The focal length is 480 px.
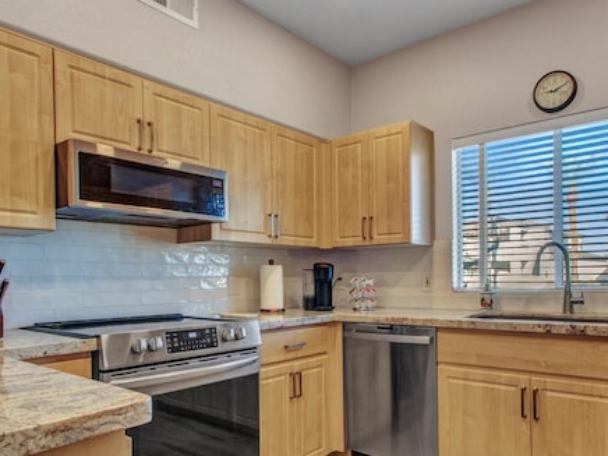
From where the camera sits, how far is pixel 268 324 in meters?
2.49

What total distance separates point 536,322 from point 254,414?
1.44m

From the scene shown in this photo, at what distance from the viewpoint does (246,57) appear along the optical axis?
3101 mm

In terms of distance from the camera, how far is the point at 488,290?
9.53 ft

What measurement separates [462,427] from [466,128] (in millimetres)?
1918

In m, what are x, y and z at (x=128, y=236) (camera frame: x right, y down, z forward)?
(-0.95, 0.05, 2.67)

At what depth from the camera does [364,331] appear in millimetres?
2820

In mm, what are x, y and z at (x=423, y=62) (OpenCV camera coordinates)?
(854, -1171, 3489)

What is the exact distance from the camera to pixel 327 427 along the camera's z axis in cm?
283

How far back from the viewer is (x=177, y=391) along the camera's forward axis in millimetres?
2004

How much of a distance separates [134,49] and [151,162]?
63cm

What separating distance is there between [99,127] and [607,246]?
107 inches

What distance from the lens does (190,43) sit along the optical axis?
2.78 metres

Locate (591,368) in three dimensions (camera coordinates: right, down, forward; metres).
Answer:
(1.27, 0.62, 2.01)

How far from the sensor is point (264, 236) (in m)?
3.00

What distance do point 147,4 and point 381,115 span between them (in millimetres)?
1801

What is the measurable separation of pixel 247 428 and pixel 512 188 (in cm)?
215

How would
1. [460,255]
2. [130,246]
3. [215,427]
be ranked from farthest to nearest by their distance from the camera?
[460,255], [130,246], [215,427]

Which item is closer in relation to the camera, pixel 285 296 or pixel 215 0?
pixel 215 0

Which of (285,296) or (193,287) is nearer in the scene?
(193,287)

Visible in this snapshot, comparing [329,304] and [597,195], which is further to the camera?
[329,304]

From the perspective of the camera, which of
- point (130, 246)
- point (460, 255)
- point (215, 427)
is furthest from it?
point (460, 255)

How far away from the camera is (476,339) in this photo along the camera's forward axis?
237cm
